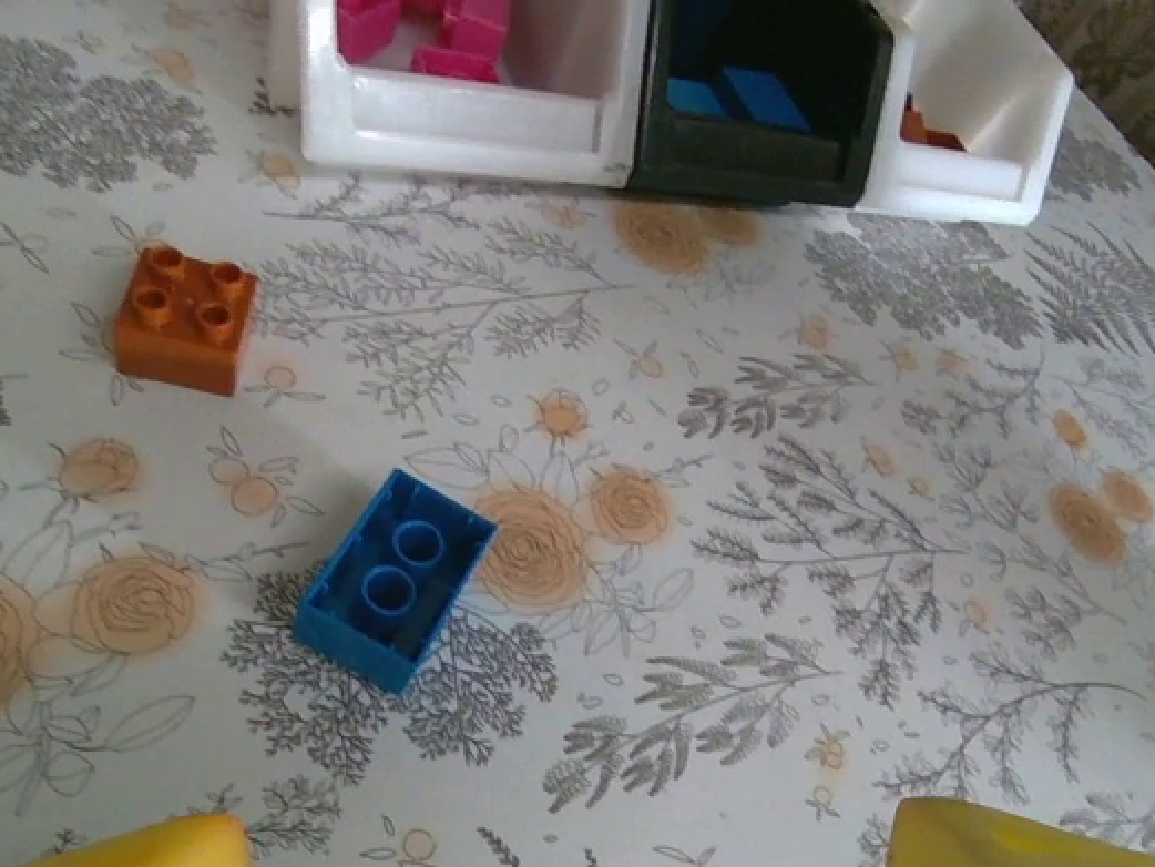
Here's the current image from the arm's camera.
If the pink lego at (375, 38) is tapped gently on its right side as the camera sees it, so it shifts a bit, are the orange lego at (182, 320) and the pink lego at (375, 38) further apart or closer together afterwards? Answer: Closer together.
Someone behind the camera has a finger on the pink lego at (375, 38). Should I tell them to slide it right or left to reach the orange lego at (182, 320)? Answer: Left.
